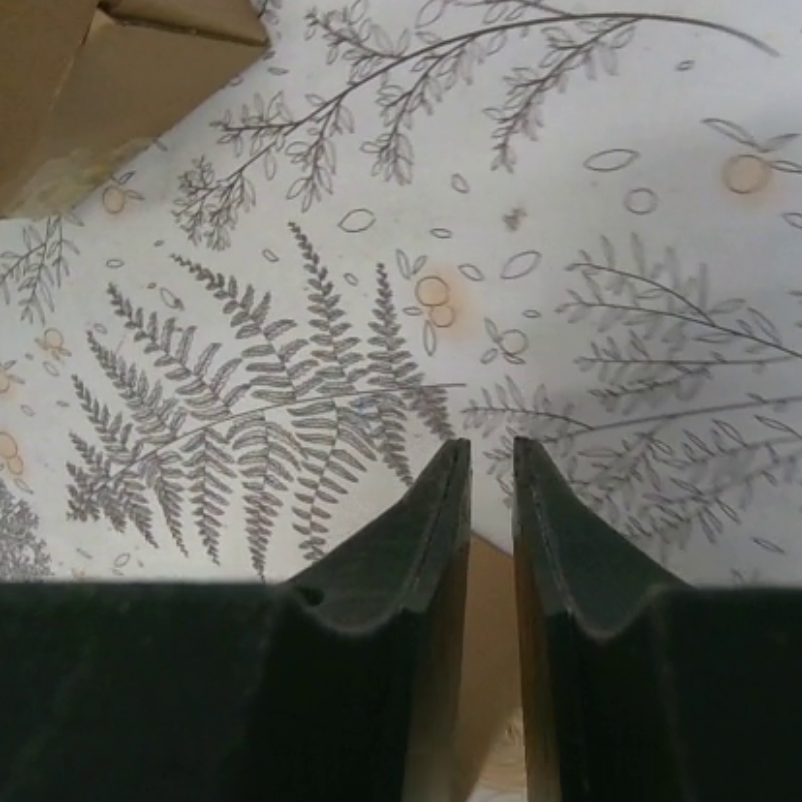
Right or left: which way to slide the gripper toward the box at [61, 20]? -> Left, that's it.
How far ahead of the fingertips, along the approach axis, is the box at [61, 20]? Report lengths in cm. -> 6 cm along the approach axis.
